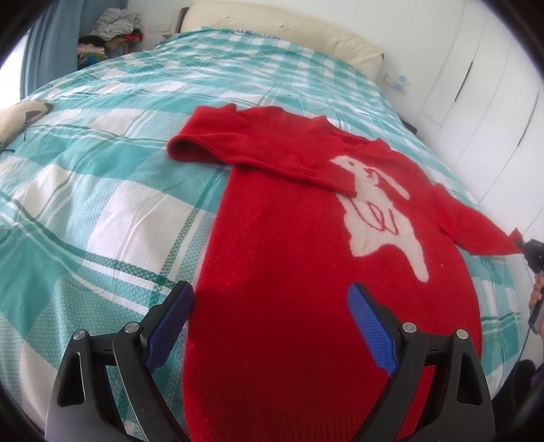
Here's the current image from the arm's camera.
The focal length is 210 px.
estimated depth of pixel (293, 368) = 10 cm
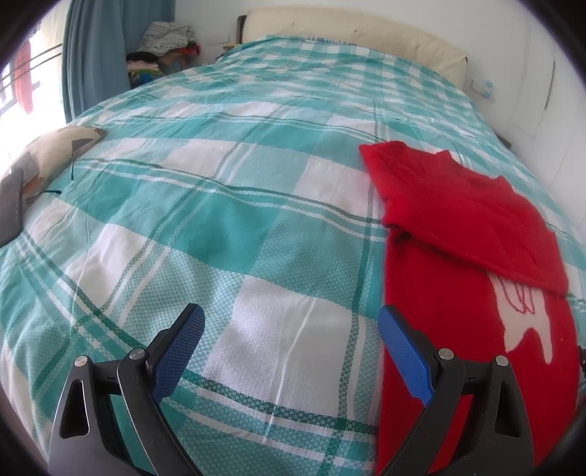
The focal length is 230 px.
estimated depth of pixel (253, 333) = 12 cm
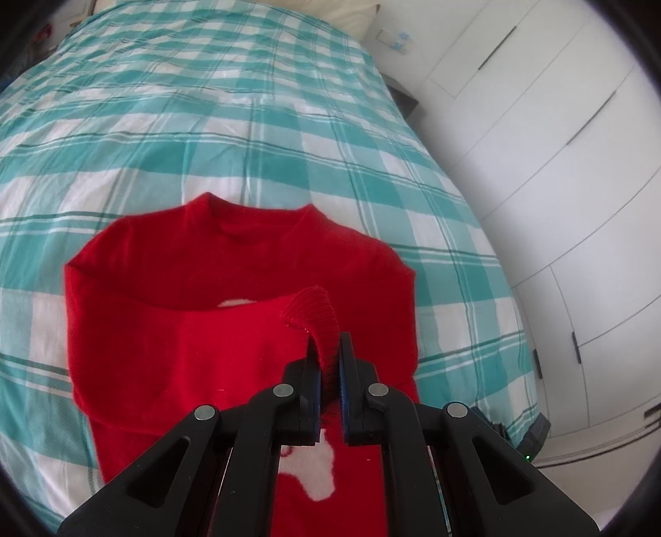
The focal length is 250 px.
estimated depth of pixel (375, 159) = 47 cm
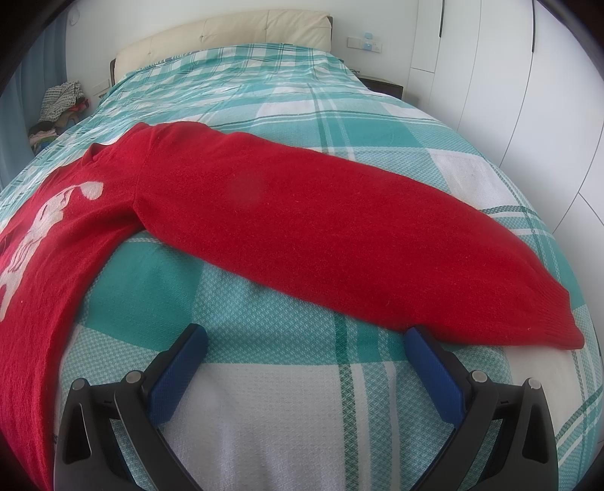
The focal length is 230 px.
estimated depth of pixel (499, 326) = 9 cm
